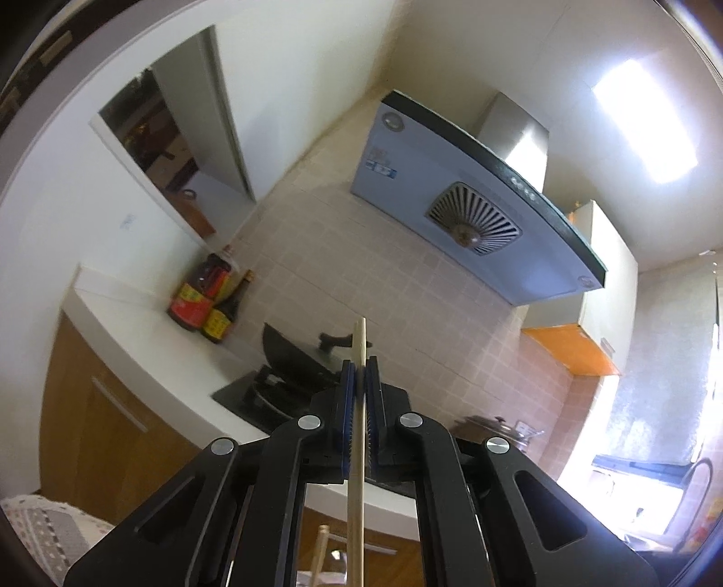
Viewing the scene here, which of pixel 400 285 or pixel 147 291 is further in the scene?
pixel 400 285

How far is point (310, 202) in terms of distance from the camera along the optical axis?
1038 millimetres

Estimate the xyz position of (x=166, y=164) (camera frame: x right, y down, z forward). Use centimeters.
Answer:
(-112.4, -78.6, 118.4)

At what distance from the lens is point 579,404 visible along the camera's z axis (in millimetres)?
1050

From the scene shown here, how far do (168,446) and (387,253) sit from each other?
0.951m

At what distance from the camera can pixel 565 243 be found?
25.93 inches

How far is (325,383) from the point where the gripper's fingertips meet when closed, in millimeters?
450

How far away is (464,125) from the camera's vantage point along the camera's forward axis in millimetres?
1220

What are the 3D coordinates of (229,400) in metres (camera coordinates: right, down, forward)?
(-0.244, 0.189, 0.455)

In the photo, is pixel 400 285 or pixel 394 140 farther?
pixel 400 285

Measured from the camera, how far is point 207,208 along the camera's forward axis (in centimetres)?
91.8

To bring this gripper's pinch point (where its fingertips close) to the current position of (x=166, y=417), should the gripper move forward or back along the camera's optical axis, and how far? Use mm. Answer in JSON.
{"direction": "forward", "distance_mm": 189}

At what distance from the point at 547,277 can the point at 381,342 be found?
67.7cm

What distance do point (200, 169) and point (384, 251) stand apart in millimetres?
851

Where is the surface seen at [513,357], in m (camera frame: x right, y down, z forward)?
(0.696, 0.267, 1.119)

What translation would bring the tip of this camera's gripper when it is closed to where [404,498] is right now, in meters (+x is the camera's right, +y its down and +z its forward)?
(0.086, 0.354, 0.307)

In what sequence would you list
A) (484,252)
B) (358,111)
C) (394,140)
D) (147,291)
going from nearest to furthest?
(147,291)
(394,140)
(484,252)
(358,111)

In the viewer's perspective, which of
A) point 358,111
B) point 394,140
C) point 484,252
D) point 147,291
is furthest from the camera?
point 358,111

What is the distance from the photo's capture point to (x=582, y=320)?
0.817 m

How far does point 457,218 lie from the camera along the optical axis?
2.956 ft

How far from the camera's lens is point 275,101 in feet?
2.022

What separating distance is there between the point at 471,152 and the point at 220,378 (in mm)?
825

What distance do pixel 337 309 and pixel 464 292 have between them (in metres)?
0.537

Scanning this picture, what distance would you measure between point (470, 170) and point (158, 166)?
5.306ft

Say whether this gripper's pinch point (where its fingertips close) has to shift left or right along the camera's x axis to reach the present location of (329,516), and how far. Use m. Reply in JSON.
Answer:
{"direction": "left", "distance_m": 0.051}

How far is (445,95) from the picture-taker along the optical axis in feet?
3.635

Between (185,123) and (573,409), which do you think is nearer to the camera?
(185,123)
